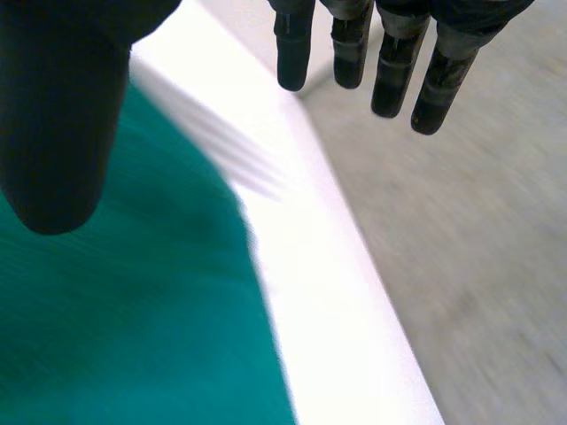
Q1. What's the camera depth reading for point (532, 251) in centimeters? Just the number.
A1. 50.5

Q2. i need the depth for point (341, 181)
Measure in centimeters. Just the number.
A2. 73.3

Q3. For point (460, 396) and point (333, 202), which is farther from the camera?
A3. point (333, 202)

